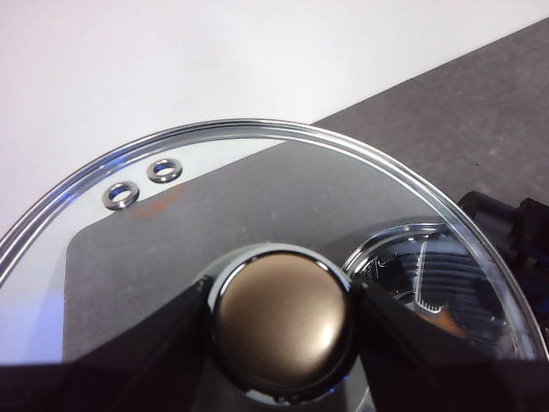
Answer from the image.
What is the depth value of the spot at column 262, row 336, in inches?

4.2

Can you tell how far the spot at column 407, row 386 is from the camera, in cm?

8.7

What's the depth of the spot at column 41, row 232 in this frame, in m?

0.175

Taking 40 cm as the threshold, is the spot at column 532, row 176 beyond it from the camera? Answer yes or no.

yes

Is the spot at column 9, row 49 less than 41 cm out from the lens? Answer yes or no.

no

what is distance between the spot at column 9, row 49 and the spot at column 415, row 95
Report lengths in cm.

77.4

